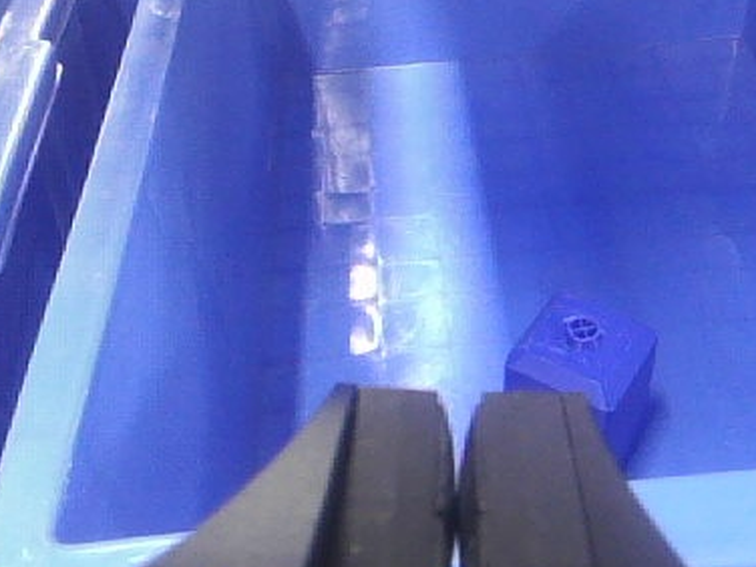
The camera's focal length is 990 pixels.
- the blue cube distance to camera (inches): 15
